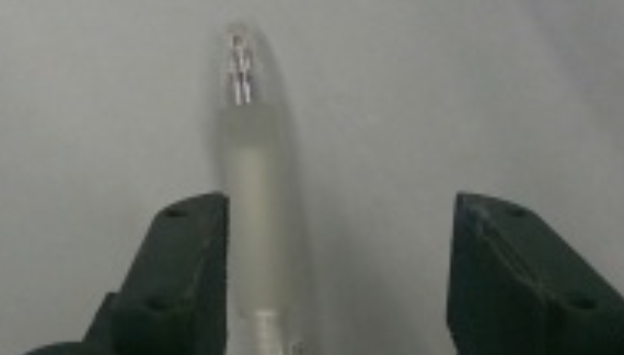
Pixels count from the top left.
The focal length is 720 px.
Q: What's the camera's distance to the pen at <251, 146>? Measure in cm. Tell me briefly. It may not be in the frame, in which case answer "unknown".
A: About 14.2 centimetres.
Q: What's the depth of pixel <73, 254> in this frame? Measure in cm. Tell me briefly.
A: Its depth is about 14.3 centimetres.
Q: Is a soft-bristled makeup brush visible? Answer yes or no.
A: No
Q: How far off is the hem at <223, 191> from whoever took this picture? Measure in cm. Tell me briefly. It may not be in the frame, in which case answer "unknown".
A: unknown
